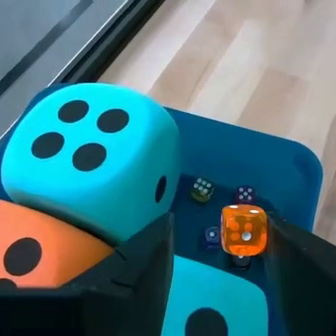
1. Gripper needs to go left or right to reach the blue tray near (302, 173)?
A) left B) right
B)
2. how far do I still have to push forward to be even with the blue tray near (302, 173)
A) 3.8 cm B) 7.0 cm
B)
